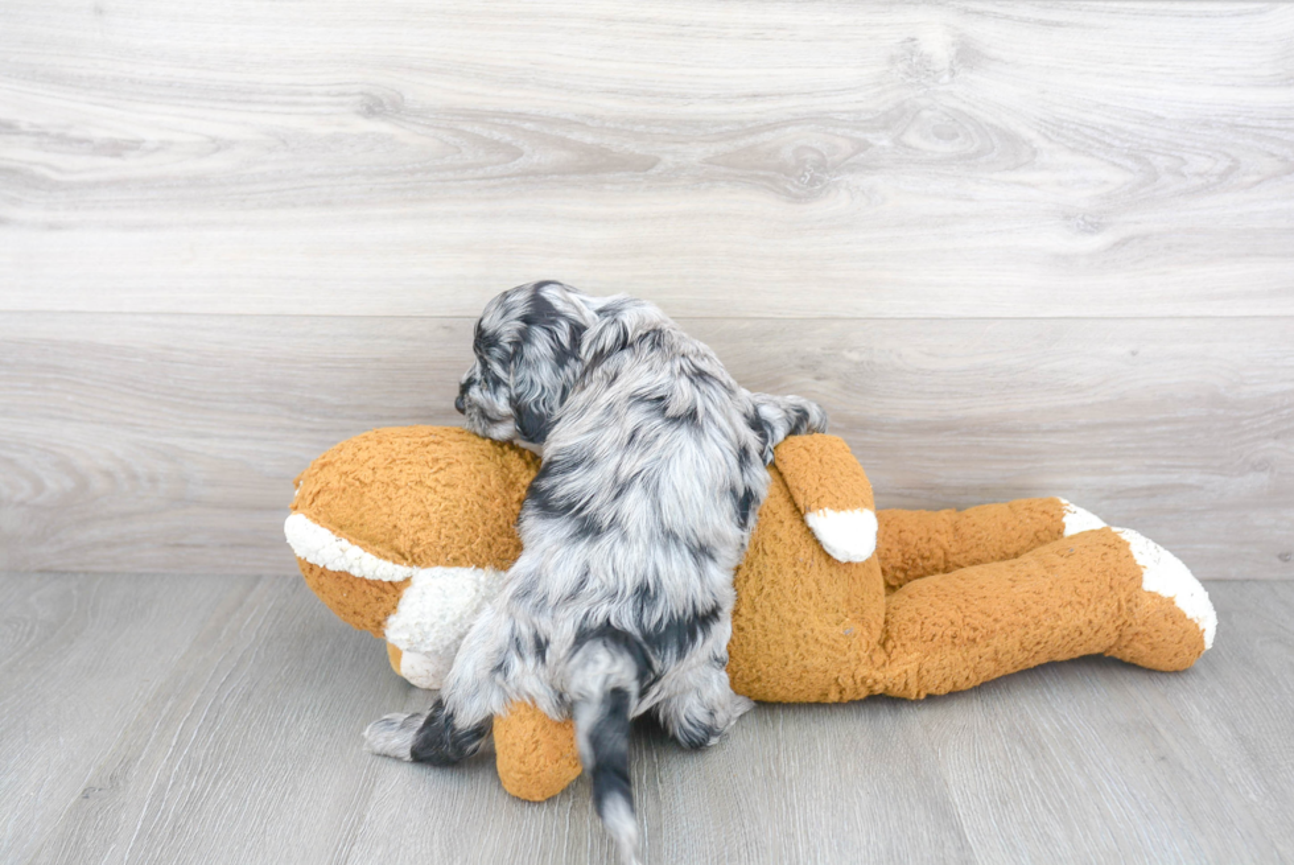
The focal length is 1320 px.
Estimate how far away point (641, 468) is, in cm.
77.3
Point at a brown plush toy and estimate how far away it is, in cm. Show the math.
Pixel: (794, 579)
Opposite edges: (292, 546), (1210, 612)
Span in the image = √((1210 - 292)² + (612 - 546)²) = 920 px
Actual span ≈ 60.0 cm
Depth = focal length · actual span / span in the image = 1320 · 60.0 / 920 = 86.1 cm
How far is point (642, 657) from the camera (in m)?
0.75
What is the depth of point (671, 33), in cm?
93.5
